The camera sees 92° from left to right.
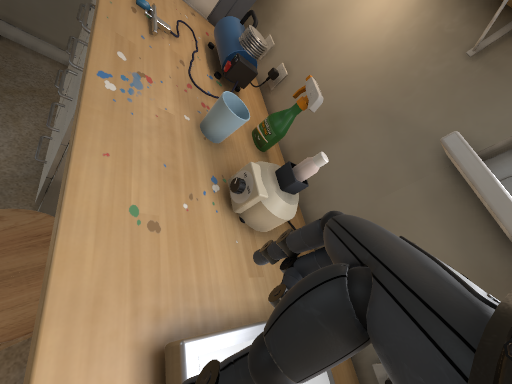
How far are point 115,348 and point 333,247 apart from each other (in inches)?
11.36

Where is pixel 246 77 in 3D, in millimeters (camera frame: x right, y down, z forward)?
(-29, -346, 741)

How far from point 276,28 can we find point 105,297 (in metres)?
1.086

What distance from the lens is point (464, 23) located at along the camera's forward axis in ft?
1.744

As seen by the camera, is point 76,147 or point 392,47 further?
point 392,47

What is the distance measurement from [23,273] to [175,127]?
0.474m

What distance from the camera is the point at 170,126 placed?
1.637 feet

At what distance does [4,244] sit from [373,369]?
84.9 cm

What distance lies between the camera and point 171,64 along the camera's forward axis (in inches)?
24.14

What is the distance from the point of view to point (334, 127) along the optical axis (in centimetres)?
70.5

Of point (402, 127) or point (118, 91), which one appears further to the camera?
point (402, 127)

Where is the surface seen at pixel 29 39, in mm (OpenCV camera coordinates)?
(-1179, -794, 1277)

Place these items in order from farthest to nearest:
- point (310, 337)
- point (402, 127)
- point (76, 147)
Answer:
point (402, 127)
point (76, 147)
point (310, 337)

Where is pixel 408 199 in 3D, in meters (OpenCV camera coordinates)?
(0.333, 0.016, 0.536)

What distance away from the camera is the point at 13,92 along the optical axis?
45.22 inches

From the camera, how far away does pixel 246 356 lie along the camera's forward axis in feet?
0.285

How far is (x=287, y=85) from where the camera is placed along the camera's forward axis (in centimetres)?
87.7

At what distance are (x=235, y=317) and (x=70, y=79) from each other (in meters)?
1.121

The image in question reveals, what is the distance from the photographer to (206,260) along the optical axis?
0.402m

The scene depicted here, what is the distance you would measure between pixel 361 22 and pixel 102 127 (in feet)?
2.465

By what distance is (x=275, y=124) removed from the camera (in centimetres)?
67.0

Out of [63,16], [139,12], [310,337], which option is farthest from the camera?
[63,16]

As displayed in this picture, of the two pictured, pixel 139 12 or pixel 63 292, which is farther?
pixel 139 12
